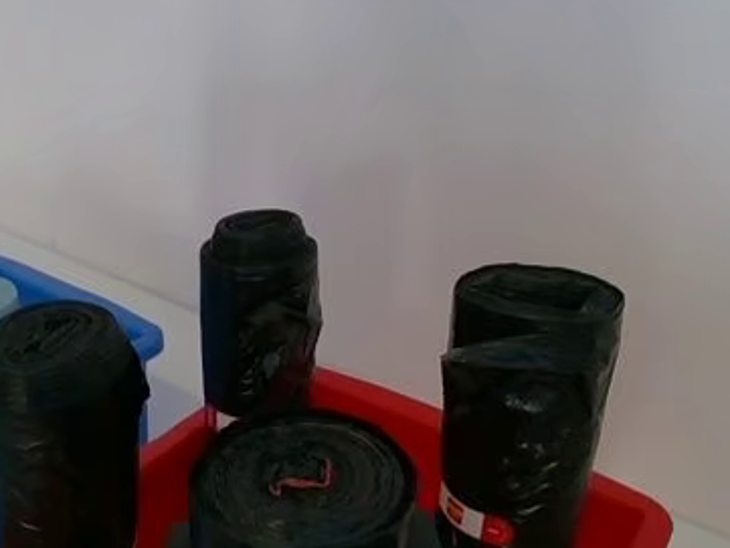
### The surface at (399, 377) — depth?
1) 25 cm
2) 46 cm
2) 46 cm

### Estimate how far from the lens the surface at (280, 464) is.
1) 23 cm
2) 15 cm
2) 15 cm

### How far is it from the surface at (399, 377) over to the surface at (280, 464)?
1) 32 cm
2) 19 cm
1) 32 cm

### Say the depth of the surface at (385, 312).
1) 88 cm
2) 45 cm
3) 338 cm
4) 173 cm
2) 45 cm

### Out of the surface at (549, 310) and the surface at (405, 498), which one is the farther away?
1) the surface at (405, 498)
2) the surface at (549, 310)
2) the surface at (549, 310)

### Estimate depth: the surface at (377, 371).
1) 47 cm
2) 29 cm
1) 47 cm

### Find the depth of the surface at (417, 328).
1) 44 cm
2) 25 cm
1) 44 cm

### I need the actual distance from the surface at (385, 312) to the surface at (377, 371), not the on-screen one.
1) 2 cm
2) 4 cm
2) 4 cm

